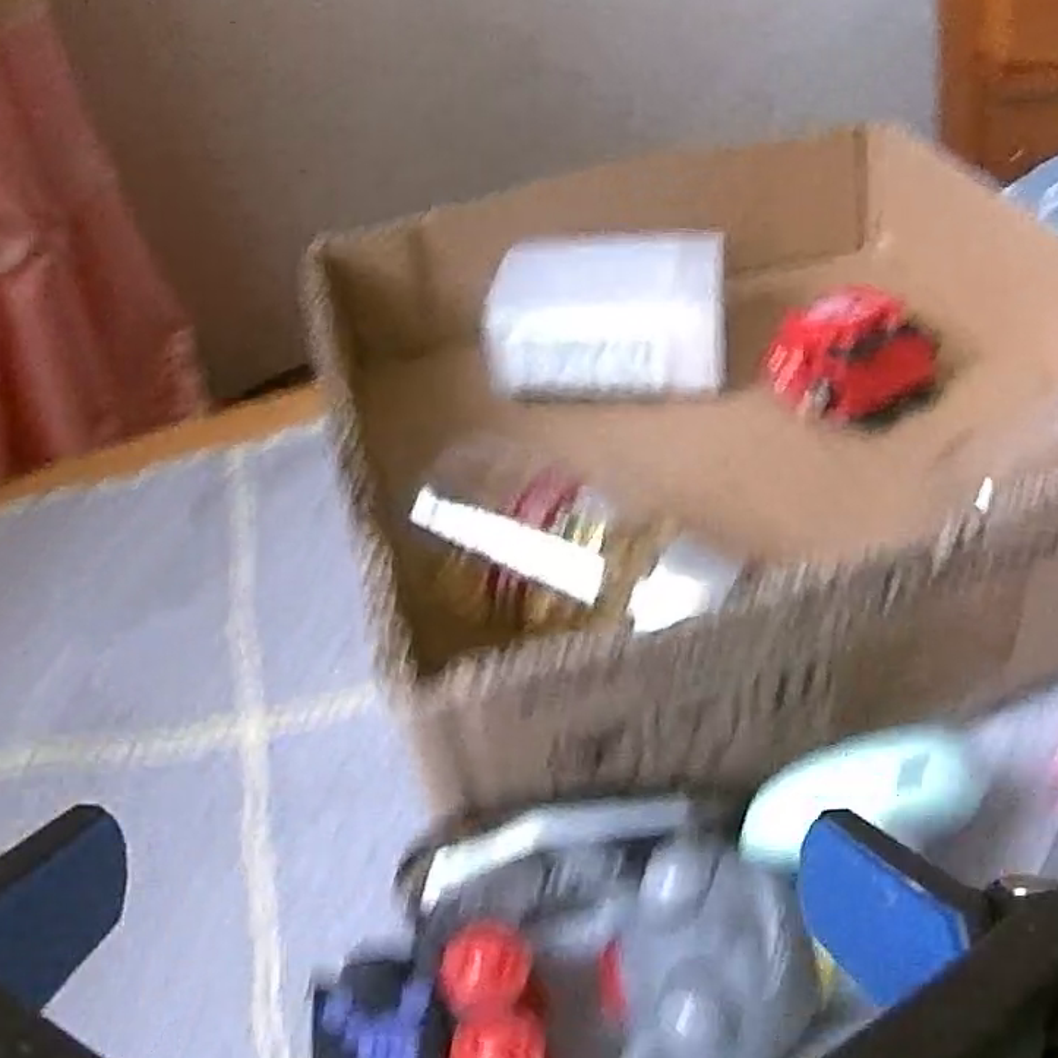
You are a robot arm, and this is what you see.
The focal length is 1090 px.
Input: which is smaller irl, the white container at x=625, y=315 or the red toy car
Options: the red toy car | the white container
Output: the red toy car
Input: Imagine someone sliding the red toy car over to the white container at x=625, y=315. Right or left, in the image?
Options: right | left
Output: left
